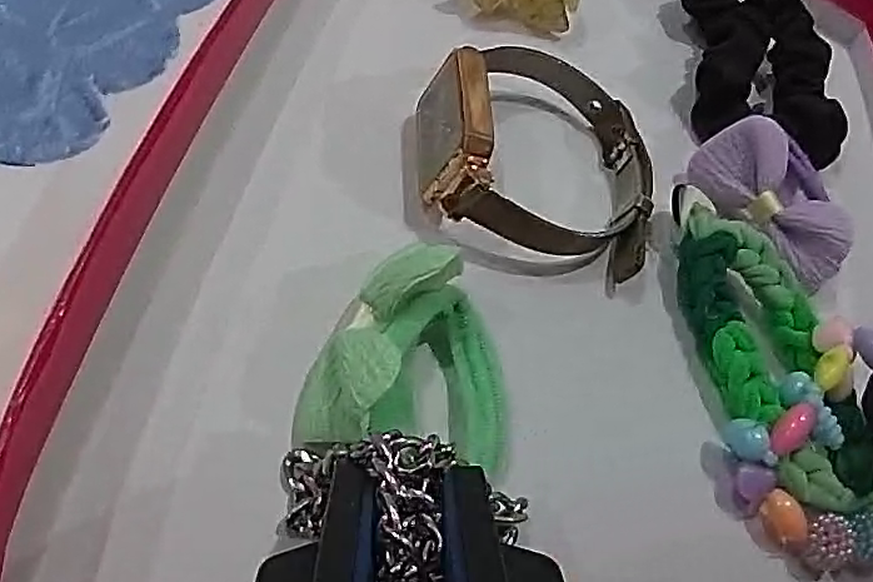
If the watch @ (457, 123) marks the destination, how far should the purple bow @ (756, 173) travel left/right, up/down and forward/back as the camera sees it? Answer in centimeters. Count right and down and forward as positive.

-8.1, -0.4, -2.7

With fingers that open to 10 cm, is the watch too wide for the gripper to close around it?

No

